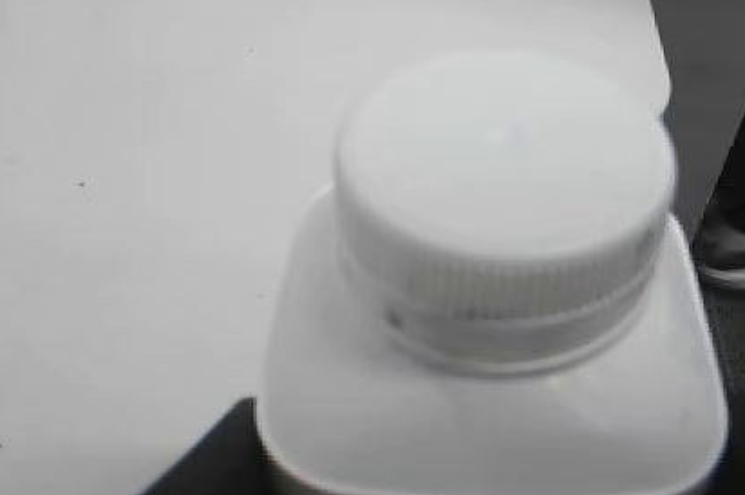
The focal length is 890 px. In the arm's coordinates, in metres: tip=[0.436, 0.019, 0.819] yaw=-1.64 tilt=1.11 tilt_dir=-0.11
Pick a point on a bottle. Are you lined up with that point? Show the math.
Bottle: at (494, 423)
Spot straight below the gripper: (494, 466)
Offset right in the image ≈ -0.003 m
Offset up in the image ≈ -0.006 m (measured in the arm's xy plane; from this camera angle, the point appears above the landing spot)
Image right, in the arm's axes = (cos(yaw), sin(yaw)) = (cos(-1.64), sin(-1.64)) = (-0.069, -0.998)
Image up, in the arm's axes = (-sin(yaw), cos(yaw)) = (0.998, -0.069)
Move = offset right × image right + offset up × image up = -0.003 × (-0.069, -0.998) + (-0.006) × (0.998, -0.069) = (-0.006, 0.003) m
Goal = tip + move = (0.436, 0.019) + (-0.006, 0.003) = (0.430, 0.022) m
Distance to move = √((-0.006)² + 0.003²) = 0.007 m
Lined up (within 0.02 m)? 0.007 < 0.02, so yes
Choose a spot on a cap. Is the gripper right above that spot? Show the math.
Cap: at (505, 188)
Spot straight below the gripper: (494, 466)
Offset right in the image ≈ -0.004 m
Offset up in the image ≈ 0.010 m
Image right, in the arm's axes = (cos(yaw), sin(yaw)) = (cos(-1.64), sin(-1.64)) = (-0.069, -0.998)
Image up, in the arm's axes = (-sin(yaw), cos(yaw)) = (0.998, -0.069)
Move = offset right × image right + offset up × image up = -0.004 × (-0.069, -0.998) + 0.010 × (0.998, -0.069) = (0.010, 0.003) m
Goal = tip + move = (0.436, 0.019) + (0.010, 0.003) = (0.446, 0.022) m
Distance to move = √(0.010² + 0.003²) = 0.010 m
Lined up (within 0.02 m)? 0.010 < 0.02, so yes
